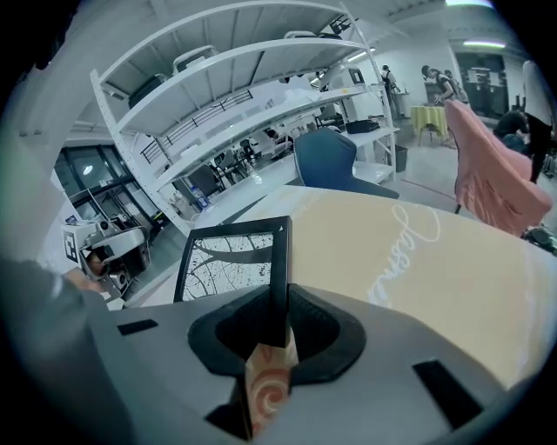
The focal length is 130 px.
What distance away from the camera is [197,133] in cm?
459.7

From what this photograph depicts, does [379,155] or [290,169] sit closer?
[290,169]

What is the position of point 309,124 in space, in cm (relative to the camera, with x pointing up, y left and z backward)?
(259.1, -76.3, -303.8)

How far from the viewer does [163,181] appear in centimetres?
55.0

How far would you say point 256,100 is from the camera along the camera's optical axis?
15.442 ft

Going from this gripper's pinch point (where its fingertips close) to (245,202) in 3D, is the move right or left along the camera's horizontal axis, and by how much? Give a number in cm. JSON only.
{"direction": "left", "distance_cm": 21.5}

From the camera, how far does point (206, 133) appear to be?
4833 mm

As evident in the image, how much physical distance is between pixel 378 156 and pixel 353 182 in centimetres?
149.7

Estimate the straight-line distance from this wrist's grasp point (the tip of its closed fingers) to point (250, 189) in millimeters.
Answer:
929

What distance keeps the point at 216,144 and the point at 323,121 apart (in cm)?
297.9

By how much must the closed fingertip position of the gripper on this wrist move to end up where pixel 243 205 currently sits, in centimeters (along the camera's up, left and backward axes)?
(14.4, 22.6, -67.6)

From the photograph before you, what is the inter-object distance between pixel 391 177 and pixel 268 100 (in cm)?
505.5

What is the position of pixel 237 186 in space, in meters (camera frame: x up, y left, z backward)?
(0.315, 0.407, -1.158)

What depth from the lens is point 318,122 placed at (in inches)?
100.63

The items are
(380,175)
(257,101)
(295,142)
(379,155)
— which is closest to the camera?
(295,142)

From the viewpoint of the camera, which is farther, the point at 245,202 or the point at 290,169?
the point at 290,169

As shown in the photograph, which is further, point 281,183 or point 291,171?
point 291,171

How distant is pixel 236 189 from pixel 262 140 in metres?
1.372

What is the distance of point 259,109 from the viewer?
16.244 feet

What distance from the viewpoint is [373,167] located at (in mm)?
1295

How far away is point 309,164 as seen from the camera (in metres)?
0.724

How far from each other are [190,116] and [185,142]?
5.574m

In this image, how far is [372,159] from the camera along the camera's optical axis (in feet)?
5.087

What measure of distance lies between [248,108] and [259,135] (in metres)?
4.909

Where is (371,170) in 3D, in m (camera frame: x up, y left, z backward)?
(0.565, -1.025, -1.267)

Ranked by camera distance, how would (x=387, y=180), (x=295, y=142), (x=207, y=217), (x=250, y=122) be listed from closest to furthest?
(x=250, y=122) → (x=295, y=142) → (x=207, y=217) → (x=387, y=180)
